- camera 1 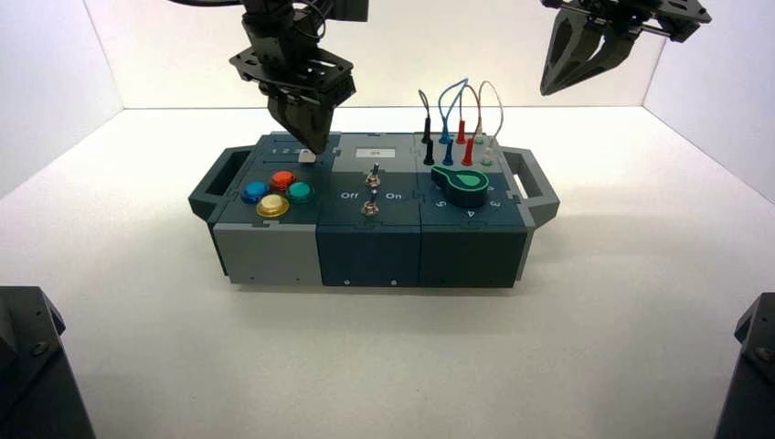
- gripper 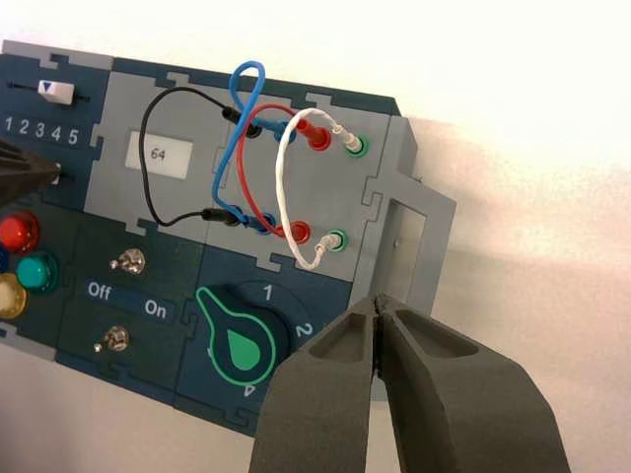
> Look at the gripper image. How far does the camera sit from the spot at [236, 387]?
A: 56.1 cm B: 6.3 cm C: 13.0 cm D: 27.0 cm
D
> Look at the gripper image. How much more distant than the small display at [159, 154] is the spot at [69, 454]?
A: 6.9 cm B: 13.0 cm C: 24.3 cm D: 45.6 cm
B
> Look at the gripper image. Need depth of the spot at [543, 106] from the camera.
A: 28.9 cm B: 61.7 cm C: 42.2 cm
A
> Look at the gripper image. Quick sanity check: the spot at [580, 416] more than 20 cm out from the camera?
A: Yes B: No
A
